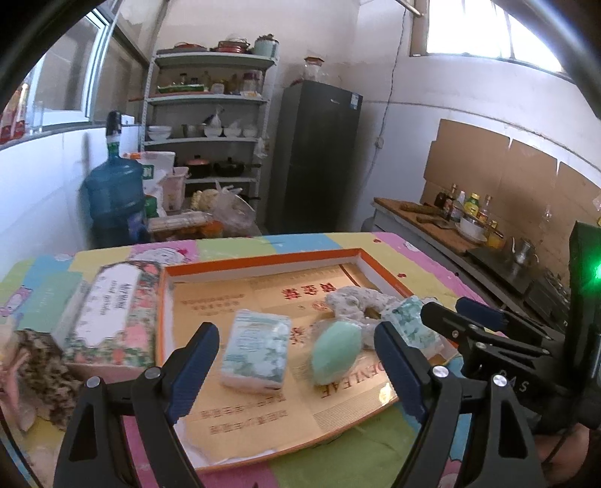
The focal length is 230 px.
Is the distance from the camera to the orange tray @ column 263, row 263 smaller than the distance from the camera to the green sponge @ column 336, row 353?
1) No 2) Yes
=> 1)
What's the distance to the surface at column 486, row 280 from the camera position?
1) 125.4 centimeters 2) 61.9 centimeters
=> 2)
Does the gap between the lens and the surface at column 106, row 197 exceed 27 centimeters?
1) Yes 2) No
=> 1)
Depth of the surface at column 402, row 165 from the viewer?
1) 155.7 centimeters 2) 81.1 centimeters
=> 1)
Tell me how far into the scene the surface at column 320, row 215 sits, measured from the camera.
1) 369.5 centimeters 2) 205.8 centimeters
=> 2)
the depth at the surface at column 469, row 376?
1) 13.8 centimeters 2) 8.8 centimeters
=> 2)
